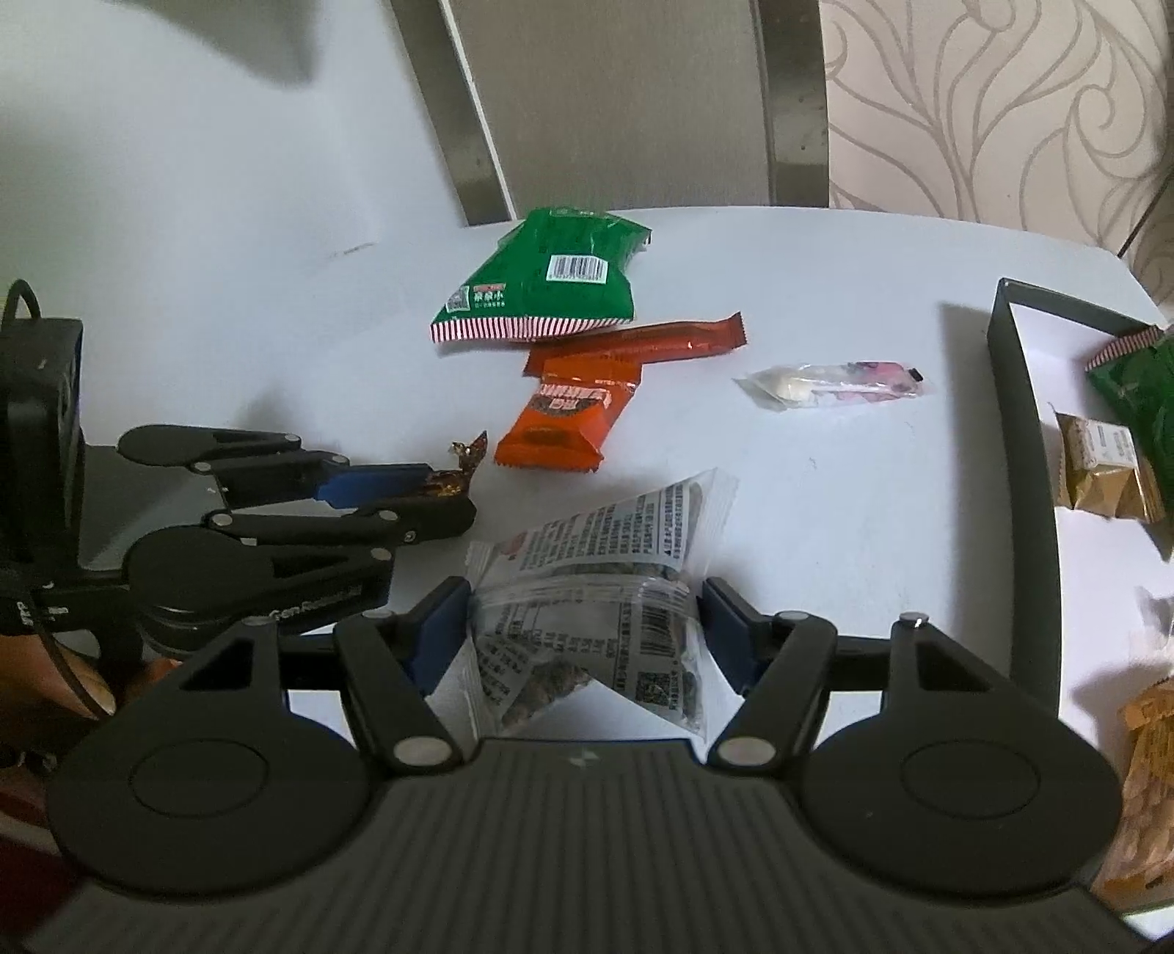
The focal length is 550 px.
To fit around the orange packet @ (560, 432), the fingers should spread 1.6 in.
In this image, the depth of the green snack bag @ (552, 279) is roughly 10.9 in.
